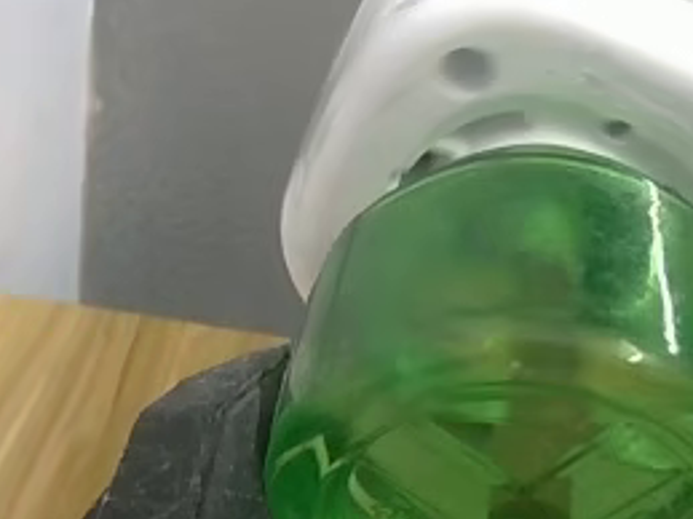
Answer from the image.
How far is the surface at (402, 100) from me, looking through this camera? Don't use digits.
Answer:
Eleven centimetres
Along the viewing direction, how far away is the surface at (119, 373)? Don't use digits.
Answer:
Fifty-two centimetres
closer to camera: the surface at (25, 116) or the surface at (78, 129)?
Answer:
The surface at (25, 116)
Depth of the surface at (688, 381) from the viewer? Don't use digits.
Answer:
Eight centimetres
distance camera the surface at (381, 405)
Don't use digits.
Answer:
Eight centimetres
what depth is the surface at (137, 287) at
Don't use digits.
Answer:
Seventy-eight centimetres
